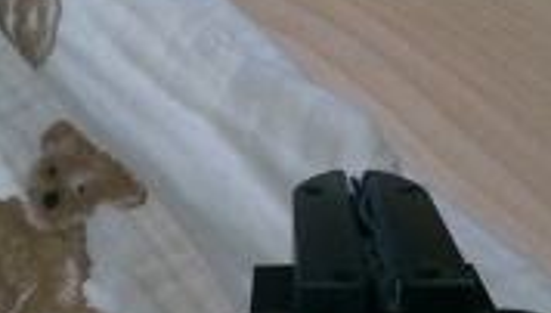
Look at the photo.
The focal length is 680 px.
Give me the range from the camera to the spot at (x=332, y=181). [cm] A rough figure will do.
About 11 cm.
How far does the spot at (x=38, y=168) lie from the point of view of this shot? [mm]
Roughly 197 mm from the viewpoint.
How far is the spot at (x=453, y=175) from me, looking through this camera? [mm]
Depth: 189 mm.
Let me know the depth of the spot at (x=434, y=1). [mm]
About 231 mm from the camera.
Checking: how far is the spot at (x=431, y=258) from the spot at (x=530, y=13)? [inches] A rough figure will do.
I get 7 in.
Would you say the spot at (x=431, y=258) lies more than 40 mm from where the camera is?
Yes.
